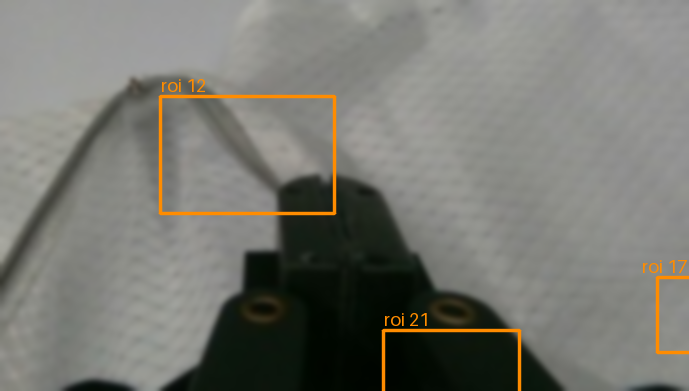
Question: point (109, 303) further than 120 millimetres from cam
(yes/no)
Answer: yes

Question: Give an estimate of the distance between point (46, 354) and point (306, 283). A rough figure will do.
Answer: 131 millimetres

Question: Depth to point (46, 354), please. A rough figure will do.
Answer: 165 millimetres

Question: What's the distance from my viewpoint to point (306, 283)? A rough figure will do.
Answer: 78 millimetres

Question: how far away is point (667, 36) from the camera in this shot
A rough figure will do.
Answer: 226 millimetres

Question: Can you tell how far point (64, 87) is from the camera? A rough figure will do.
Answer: 222 millimetres

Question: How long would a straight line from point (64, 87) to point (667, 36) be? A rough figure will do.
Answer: 244 millimetres

